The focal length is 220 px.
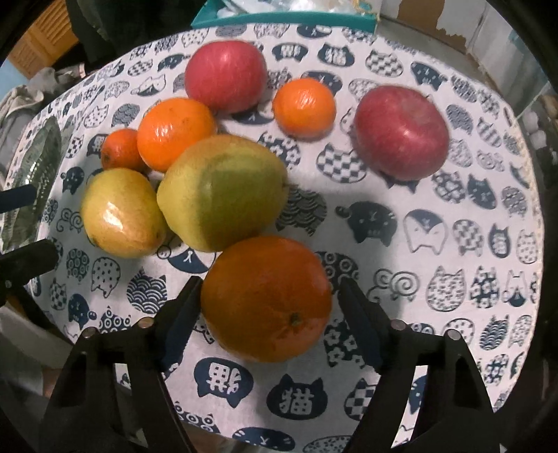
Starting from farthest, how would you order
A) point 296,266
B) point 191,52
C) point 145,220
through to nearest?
point 191,52
point 145,220
point 296,266

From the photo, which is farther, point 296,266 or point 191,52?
point 191,52

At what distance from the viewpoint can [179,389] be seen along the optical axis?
105 millimetres

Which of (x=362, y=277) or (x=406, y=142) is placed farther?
(x=362, y=277)

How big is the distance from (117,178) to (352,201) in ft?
0.540

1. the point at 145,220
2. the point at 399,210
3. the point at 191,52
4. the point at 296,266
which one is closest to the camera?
the point at 296,266

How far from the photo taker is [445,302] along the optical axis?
11.7cm

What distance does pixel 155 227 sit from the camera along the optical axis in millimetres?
121

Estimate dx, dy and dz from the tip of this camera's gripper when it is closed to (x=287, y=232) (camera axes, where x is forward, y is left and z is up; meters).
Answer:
(0.020, -0.011, 0.032)

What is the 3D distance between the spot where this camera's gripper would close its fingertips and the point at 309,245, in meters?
0.038

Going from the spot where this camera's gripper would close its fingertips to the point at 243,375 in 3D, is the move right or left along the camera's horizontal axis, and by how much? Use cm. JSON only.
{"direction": "left", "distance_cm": 1.8}

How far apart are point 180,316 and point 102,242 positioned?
83 mm

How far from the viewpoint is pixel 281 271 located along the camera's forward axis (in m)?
0.087

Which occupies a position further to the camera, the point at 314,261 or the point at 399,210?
the point at 399,210

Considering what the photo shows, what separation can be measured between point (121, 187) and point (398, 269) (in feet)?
0.636

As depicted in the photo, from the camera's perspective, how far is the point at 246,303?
8.2cm

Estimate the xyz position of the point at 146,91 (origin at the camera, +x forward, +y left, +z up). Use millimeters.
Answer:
(191, 149, 162)

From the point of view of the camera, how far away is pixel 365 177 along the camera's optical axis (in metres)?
0.152

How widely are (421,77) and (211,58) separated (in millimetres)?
211

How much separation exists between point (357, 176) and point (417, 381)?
0.557 feet

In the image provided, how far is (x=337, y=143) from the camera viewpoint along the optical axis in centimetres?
16.2

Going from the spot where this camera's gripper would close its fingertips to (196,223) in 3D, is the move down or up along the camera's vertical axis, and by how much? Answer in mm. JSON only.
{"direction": "up", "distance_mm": 37}

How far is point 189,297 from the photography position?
0.304ft

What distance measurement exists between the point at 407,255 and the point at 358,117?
104mm

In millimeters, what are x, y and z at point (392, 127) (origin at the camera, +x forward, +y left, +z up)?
(104, -73, 59)

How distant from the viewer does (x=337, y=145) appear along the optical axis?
16.1cm

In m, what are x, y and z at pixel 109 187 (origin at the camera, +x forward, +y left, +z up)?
(0.108, 0.102, 0.024)
